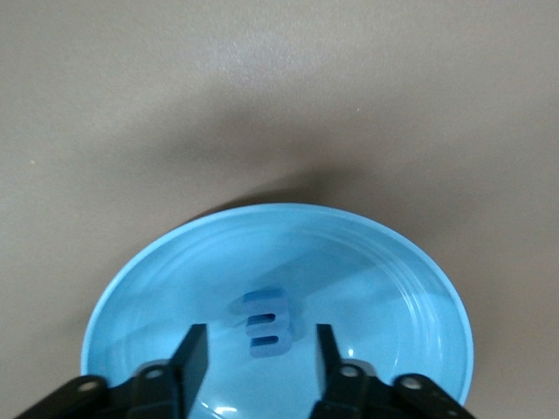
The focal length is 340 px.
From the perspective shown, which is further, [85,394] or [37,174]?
[37,174]

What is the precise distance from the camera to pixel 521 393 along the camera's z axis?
21.6 centimetres

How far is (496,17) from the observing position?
0.490ft

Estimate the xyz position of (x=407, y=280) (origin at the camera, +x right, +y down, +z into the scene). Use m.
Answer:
(0.062, 0.034, 0.168)

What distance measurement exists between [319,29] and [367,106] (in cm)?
4.0

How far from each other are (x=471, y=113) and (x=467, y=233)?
6.2 centimetres

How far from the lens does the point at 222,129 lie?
0.515 ft

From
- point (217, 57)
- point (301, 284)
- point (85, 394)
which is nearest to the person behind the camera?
point (85, 394)

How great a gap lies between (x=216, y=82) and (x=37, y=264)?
0.129 m

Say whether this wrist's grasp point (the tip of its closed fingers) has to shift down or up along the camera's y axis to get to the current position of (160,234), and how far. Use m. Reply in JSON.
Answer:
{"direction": "up", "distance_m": 0.052}

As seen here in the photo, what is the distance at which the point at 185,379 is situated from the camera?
123mm

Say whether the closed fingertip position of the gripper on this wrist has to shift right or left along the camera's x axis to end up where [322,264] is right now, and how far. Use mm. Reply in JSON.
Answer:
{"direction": "right", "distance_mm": 31}

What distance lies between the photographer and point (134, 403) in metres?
0.093

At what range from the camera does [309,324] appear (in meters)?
0.184

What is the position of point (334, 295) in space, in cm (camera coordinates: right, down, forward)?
(2.7, 4.3, 17.9)

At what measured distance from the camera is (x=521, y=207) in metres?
0.177

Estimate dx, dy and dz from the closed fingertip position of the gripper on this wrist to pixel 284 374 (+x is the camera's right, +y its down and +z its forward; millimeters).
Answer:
(11, 30, 28)

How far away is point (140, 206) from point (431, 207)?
0.147m

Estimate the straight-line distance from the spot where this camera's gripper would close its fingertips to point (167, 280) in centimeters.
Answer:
5.5

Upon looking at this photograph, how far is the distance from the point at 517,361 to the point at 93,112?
0.903 ft

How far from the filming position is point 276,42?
5.81 inches

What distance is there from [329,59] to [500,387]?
22.3cm

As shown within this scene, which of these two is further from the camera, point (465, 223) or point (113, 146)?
point (465, 223)

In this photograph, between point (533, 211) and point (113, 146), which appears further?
point (533, 211)

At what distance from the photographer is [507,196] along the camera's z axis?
17.5cm

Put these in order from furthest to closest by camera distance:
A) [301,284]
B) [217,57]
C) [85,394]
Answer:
[301,284] > [217,57] > [85,394]

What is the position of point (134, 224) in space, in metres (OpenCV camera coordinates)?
(-0.074, 0.006, 0.168)
